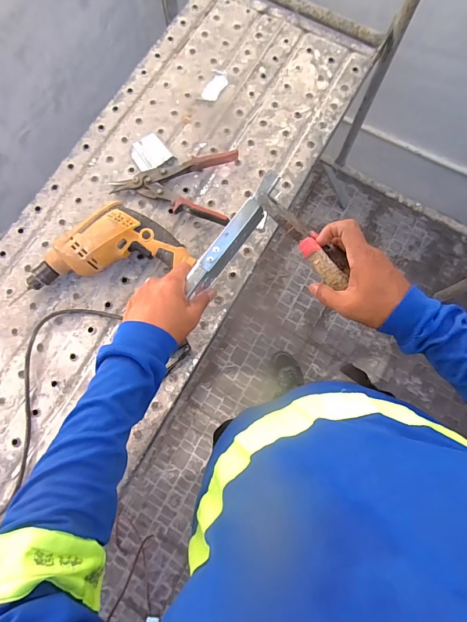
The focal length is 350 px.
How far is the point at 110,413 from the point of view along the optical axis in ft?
1.086

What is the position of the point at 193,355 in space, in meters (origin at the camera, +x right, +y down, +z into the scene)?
(-0.066, 0.073, 0.570)

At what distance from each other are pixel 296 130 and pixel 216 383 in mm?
1046

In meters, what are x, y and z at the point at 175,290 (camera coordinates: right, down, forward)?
(-0.067, -0.024, 0.400)

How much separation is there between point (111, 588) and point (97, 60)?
5.788 ft

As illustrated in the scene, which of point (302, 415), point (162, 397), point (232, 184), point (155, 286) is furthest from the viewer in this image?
point (232, 184)

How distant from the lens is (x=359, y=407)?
0.316m

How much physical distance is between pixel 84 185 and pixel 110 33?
1.980 ft

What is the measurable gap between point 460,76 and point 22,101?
1279 mm

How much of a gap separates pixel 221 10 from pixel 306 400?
33.38 inches

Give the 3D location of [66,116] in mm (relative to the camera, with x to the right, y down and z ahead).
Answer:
(-456, -530, 946)

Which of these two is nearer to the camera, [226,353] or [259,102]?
[259,102]

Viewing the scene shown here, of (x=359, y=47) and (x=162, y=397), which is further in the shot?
(x=359, y=47)

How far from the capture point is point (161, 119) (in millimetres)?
684

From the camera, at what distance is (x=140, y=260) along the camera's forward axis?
611 millimetres

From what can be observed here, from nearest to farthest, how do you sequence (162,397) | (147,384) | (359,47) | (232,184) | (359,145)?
(147,384) < (162,397) < (232,184) < (359,47) < (359,145)

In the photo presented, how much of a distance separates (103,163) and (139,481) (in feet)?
3.985

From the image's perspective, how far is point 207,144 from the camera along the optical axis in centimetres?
66.9

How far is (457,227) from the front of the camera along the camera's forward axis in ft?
3.677

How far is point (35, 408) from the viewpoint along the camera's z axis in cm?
54.9

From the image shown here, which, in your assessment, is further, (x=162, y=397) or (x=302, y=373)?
(x=302, y=373)

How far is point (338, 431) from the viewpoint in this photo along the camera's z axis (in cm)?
28.5

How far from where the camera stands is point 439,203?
58.61 inches
